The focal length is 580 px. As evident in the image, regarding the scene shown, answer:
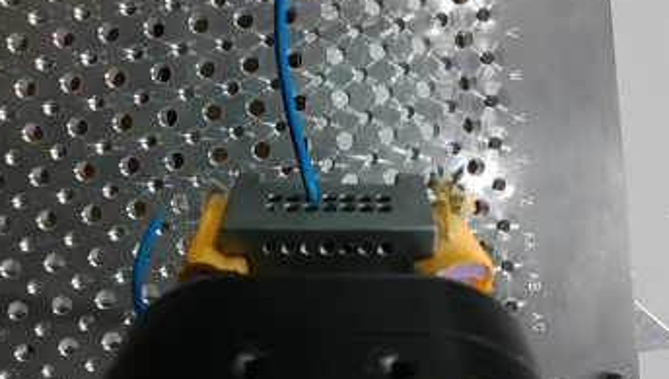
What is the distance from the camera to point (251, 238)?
11.7 cm

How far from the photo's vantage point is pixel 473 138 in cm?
27.8

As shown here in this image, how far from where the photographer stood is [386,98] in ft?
0.895

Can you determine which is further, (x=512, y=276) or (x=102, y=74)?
(x=512, y=276)

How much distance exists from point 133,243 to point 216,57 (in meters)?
0.094

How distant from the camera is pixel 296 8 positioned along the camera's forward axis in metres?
0.265

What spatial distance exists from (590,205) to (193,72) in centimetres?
19.9

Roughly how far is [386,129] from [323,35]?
0.171 feet

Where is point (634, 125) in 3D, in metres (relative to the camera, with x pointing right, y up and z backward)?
(0.149, 0.032, -0.291)

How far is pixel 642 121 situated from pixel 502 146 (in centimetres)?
7.4

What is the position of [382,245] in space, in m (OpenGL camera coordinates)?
(0.010, -0.011, -0.118)

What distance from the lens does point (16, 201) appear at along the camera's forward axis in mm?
264

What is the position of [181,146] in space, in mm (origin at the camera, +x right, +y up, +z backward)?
(-70, 20, -267)

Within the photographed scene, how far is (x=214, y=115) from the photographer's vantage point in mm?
270

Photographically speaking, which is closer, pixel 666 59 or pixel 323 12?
pixel 323 12

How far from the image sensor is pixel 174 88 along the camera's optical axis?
0.867 ft

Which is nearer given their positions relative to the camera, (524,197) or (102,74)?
(102,74)

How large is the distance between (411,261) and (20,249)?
217 mm

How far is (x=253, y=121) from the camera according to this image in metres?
0.268

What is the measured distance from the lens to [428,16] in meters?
0.271

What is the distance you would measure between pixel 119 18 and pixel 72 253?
0.109 metres
